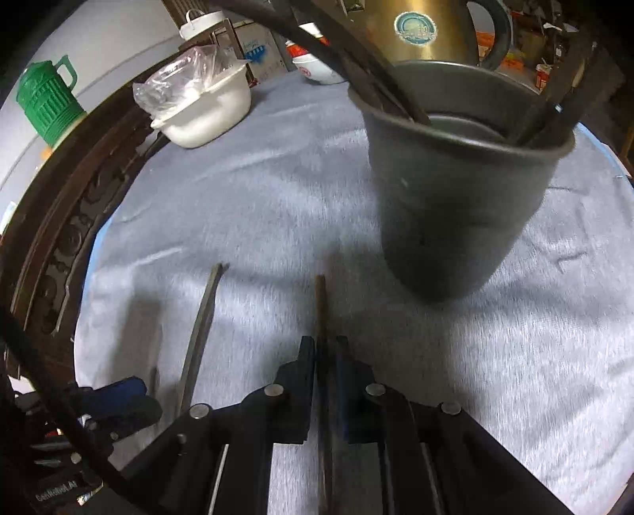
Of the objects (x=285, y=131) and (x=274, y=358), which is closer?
(x=274, y=358)

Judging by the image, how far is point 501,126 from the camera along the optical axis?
2.78 inches

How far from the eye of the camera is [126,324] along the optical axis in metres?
0.190

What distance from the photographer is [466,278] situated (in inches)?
3.93

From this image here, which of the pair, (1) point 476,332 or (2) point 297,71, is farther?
(2) point 297,71

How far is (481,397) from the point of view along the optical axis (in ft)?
0.316

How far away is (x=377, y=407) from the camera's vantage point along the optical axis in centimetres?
7.3

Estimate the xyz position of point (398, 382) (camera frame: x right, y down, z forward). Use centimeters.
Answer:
(4.0, 5.3, 11.4)

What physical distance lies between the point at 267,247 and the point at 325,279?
0.180ft

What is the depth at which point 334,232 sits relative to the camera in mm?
165

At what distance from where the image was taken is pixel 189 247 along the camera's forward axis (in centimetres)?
20.4

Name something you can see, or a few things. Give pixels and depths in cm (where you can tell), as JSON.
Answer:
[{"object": "dark carved wooden rail", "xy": [59, 246]}, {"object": "green jug", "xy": [47, 99]}, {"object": "dark grey holder cup", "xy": [455, 197], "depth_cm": 5.9}]

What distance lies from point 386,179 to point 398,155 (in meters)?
0.017

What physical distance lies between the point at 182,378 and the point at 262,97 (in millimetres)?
463

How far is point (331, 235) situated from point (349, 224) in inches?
0.59

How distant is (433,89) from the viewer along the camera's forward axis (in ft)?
0.255

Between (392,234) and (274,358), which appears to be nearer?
(392,234)

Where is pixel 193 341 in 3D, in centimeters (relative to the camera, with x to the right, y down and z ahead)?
(-9.3, 4.5, 15.8)
